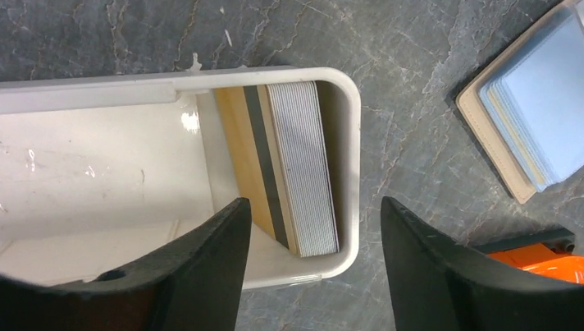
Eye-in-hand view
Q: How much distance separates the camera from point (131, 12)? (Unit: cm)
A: 17.2 centimeters
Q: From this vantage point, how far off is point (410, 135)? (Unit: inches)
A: 8.4 inches
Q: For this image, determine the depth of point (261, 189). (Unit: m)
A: 0.179 meters
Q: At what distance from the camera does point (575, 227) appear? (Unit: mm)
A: 262 millimeters
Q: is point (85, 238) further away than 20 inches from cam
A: Nope
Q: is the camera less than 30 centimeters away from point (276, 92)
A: Yep
